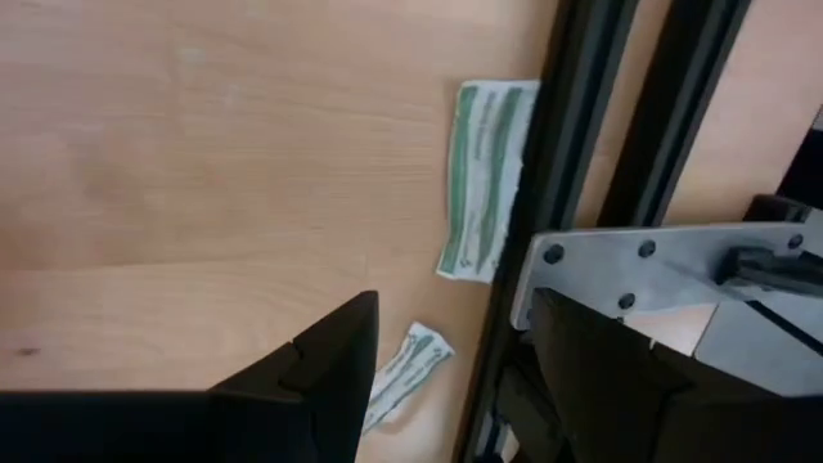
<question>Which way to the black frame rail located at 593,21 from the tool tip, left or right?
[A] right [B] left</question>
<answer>A</answer>
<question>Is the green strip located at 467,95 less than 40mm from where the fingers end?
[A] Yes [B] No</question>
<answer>B</answer>
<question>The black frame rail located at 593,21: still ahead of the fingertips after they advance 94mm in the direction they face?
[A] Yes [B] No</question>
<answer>B</answer>
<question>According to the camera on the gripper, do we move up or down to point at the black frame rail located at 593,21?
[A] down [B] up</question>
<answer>B</answer>
